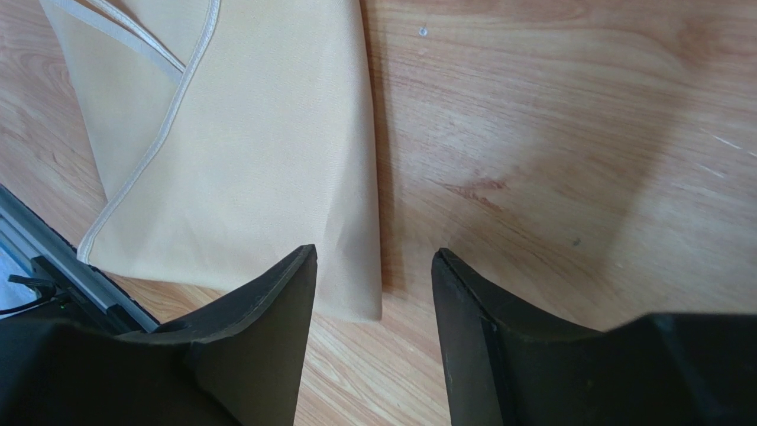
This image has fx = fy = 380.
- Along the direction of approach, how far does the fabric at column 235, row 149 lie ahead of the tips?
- 7cm from the fingertips.
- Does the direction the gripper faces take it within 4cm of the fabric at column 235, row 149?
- No
